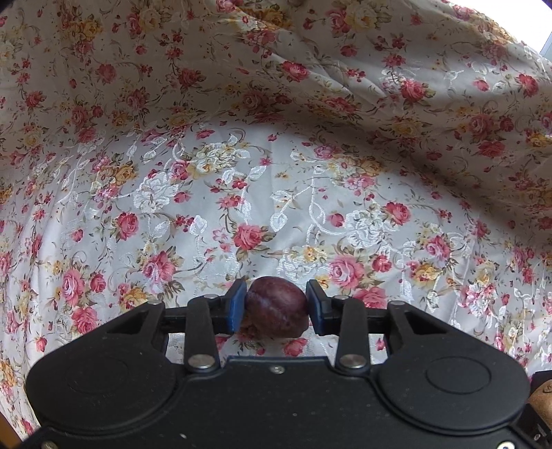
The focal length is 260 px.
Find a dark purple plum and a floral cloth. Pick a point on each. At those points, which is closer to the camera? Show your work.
Dark purple plum: pixel (276, 311), depth ≈ 14.9 cm
Floral cloth: pixel (366, 149), depth ≈ 25.1 cm
Depths: 14.9 < 25.1
Closer to the camera: dark purple plum
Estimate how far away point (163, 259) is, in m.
0.18
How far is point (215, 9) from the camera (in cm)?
16.0
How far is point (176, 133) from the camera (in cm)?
24.7
